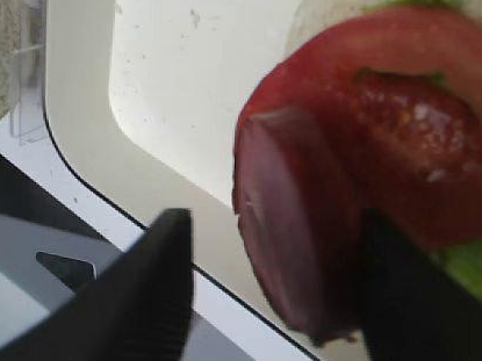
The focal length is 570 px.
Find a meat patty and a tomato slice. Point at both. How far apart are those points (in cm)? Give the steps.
Meat patty: pixel (296, 219), depth: about 11.0 cm
Tomato slice: pixel (448, 137), depth: about 12.6 cm
Gap in the image plane: about 3.7 cm
Depth gap = 12.6 - 11.0 = 1.6 cm
Straight-line distance = sqrt(gap in the image plane^2 + depth gap^2) = sqrt(3.7^2 + 1.6^2) = 4.0 cm
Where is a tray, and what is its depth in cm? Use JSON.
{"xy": [87, 12], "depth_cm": 21.1}
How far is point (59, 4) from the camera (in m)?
0.202
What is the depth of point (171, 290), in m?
0.099
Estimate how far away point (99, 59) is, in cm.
22.5
